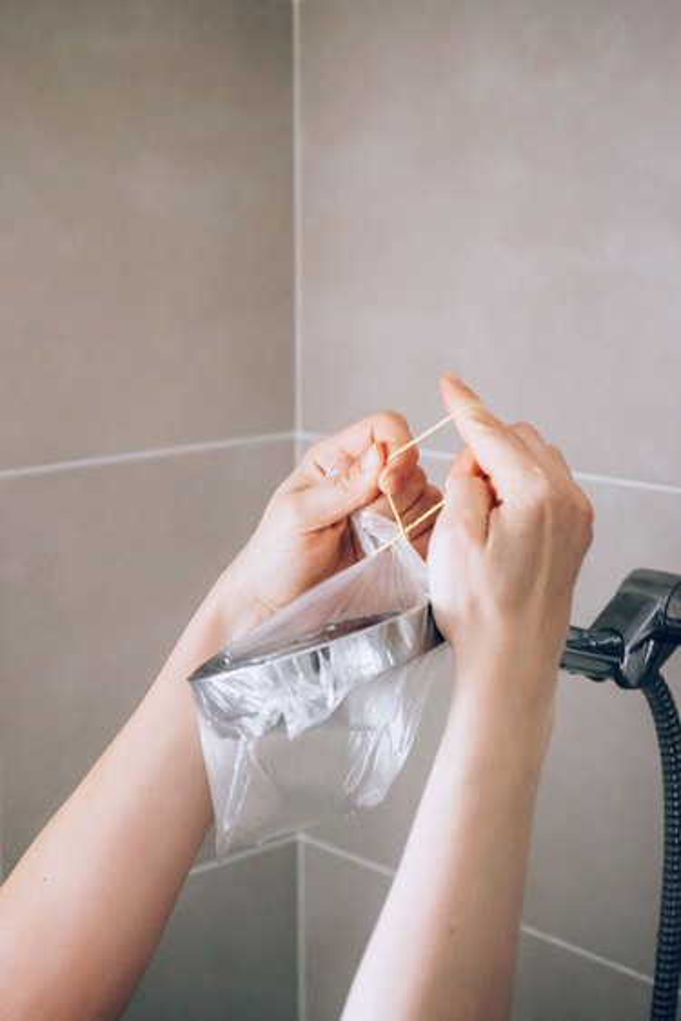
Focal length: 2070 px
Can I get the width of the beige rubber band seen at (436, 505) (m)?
0.039 m.
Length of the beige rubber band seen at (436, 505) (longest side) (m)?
0.099 m.
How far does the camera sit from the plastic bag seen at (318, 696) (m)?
1.052 m.
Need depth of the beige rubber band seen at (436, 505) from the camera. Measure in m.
1.170 m.
